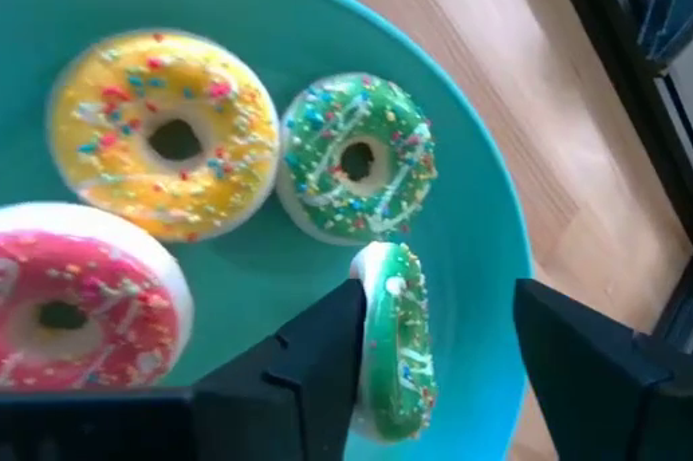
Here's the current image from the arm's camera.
Judging sizes from this photo as if everything were the same distance away, would you overestimate or underestimate the size of the flat green donut at column 358, row 160 relative to the pink donut at column 63, row 320?
(A) overestimate
(B) underestimate
Answer:
(B)
Of the pink donut at column 63, row 320 or the flat green donut at column 358, row 160, which one would someone be wrong to call the one on the left in this photo?
(A) the flat green donut
(B) the pink donut
Answer:
(A)
For a narrow frame that holds only half the photo, left or right, which half should go in so the pink donut at column 63, row 320 is included?
(A) left
(B) right
Answer:
(A)
To approach the yellow donut at column 164, row 132 from its side facing toward the gripper, should you come in from the left or right, in the camera's view?
(A) left
(B) right
Answer:
(B)
